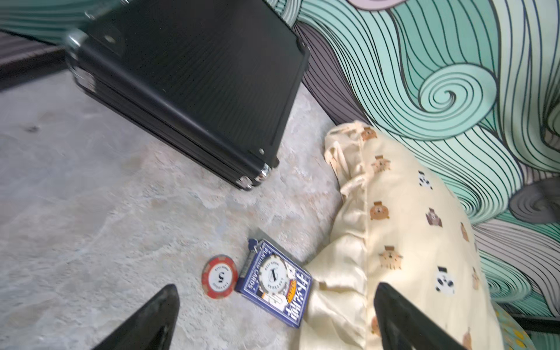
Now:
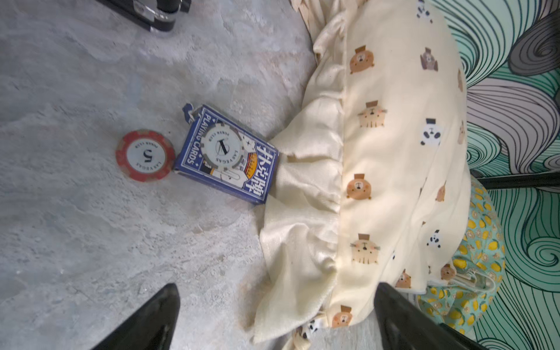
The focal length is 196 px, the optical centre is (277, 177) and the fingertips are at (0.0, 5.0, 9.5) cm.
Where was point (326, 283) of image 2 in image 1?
out of view
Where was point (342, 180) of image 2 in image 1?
[366, 314]
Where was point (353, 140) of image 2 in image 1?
[375, 277]
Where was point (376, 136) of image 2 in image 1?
[395, 278]
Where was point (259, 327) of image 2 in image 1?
out of view
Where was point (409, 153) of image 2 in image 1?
[427, 297]
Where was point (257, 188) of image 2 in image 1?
[294, 312]
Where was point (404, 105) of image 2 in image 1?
[417, 253]
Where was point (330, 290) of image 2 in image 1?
out of view
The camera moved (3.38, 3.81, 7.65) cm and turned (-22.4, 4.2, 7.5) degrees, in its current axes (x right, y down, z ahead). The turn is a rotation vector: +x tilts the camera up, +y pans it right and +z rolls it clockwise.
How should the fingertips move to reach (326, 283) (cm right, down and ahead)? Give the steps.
Match in image 1: out of view, so can't triangulate
Depth by eye ≈ 21.3 cm
Right of the camera ≈ 5.4 cm
Down from the camera ≈ 10.8 cm
From the fingertips = (right, down, depth) − fingertips = (5.4, 10.8, 21.3) − (0.0, 5.0, 9.5) = (5.4, 5.8, 11.8) cm
Between the fingers? no
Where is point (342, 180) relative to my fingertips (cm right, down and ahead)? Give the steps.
Match in image 1: (366, 314)
Lens distortion: small, but non-square pixels can throw off triangulation
Depth by eye ≈ 23.4 cm
Right of the camera = (x − centre x) × depth / focal length = (342 − 277) × 23.4 / 196 = 7.8 cm
Down from the camera = (y − centre y) × depth / focal length = (180 − 177) × 23.4 / 196 = 0.4 cm
From the fingertips = (right, down, depth) − fingertips = (7.8, 0.4, 23.4) − (0.0, 5.0, 9.5) = (7.8, -4.6, 13.9) cm
Between the fingers? no
